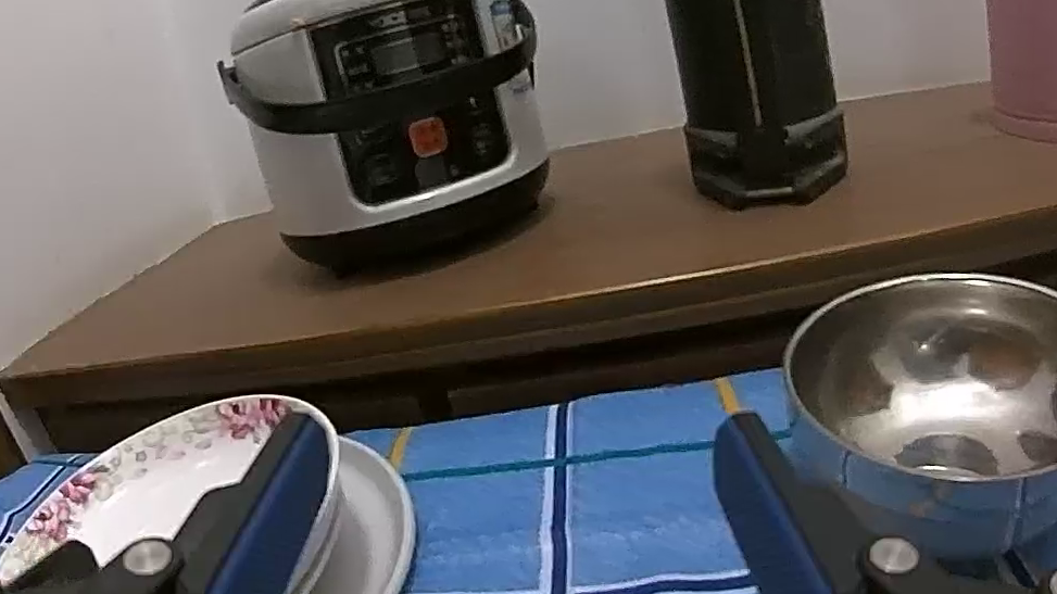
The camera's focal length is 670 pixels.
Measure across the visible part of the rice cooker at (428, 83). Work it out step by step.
Physical size ≈ 19.7 cm
Edge pixels: (253, 142), (534, 49)
Size in the image = √((534 - 253)² + (142 - 49)²) = 296 px
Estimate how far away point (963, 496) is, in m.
0.138
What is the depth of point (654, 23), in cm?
66.4
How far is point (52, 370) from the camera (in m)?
0.404
